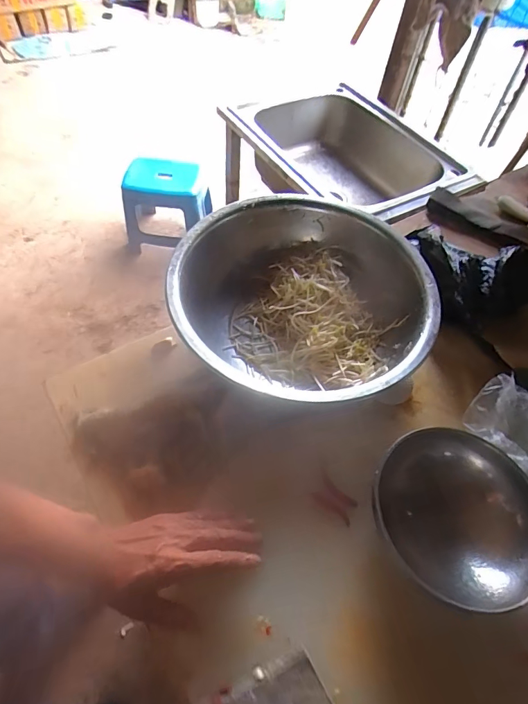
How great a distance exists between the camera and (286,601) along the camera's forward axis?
41.5 cm

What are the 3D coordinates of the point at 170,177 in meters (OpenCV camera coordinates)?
(-0.372, -0.690, 1.665)

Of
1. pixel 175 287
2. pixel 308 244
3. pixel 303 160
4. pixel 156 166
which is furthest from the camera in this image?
pixel 156 166

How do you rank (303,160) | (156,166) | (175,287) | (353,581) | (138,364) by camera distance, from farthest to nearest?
(156,166) → (303,160) → (138,364) → (175,287) → (353,581)

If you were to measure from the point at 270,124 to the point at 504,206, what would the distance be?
86.7cm

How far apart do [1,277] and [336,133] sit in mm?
1462

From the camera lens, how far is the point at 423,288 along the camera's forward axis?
58.1cm

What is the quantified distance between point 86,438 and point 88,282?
1.411 metres

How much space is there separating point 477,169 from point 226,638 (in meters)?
1.253

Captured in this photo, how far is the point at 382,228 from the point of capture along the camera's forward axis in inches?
25.80

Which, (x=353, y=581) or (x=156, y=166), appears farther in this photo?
(x=156, y=166)

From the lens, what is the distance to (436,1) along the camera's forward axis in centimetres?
103.0

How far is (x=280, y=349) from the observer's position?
2.080ft

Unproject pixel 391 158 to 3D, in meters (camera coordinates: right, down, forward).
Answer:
(0.397, -0.605, 1.312)

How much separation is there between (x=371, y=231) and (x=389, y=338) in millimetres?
180

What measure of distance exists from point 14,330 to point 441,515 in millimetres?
1745

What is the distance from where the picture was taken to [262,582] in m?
0.421

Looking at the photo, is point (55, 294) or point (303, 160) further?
point (55, 294)

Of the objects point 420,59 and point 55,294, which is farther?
point 55,294

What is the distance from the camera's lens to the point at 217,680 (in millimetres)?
377

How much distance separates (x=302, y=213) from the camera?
0.686 m

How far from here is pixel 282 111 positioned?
1.396 metres

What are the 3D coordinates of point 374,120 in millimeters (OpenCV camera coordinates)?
(357, -746, 1356)
